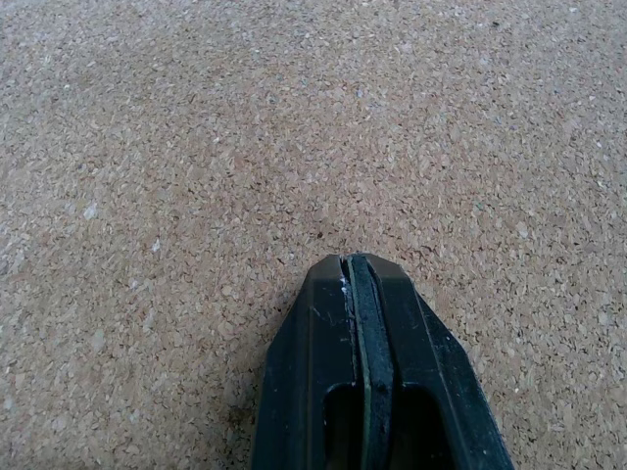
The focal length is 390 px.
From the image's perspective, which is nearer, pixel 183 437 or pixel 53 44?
pixel 183 437

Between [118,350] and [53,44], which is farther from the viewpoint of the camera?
[53,44]

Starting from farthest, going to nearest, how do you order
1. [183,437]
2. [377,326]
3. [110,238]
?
[110,238] → [183,437] → [377,326]

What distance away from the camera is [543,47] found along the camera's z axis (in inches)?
5.54

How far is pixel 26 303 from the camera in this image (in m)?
0.103

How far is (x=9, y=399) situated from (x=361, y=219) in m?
0.101

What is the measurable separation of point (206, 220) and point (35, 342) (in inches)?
2.11

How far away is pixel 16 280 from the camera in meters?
0.105

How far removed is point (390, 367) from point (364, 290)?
0.019 metres

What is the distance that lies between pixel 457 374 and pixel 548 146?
96mm

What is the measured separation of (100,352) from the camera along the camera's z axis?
9.7 cm

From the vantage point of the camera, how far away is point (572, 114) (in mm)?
128

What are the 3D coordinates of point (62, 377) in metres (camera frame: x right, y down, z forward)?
(-0.063, 0.035, 0.095)

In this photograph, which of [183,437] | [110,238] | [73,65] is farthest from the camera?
[73,65]

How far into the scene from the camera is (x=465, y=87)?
0.133m

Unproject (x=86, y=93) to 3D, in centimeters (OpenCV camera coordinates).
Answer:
(-7.9, -5.0, 13.2)

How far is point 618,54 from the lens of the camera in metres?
0.139

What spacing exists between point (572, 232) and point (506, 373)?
0.047 m

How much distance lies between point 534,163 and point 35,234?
0.499 feet

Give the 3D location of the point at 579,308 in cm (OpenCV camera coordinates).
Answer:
(7.1, 1.9, 10.2)

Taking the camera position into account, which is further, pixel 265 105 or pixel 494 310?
pixel 265 105

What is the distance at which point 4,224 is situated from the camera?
112 mm

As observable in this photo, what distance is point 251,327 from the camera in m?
0.100
